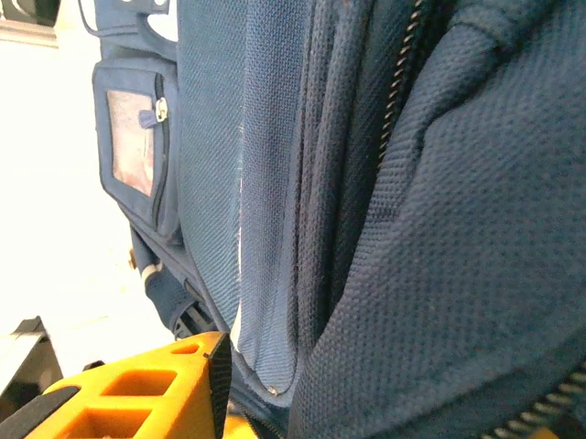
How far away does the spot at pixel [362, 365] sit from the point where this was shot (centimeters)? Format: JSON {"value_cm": 6.5}
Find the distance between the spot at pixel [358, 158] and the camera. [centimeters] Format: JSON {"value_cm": 7.9}
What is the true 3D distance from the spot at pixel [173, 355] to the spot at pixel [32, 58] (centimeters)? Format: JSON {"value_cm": 81.5}
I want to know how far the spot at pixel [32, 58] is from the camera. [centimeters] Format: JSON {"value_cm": 66.6}
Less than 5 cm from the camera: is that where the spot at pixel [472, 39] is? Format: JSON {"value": false}
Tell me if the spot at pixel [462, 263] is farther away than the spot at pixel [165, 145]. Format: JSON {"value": false}
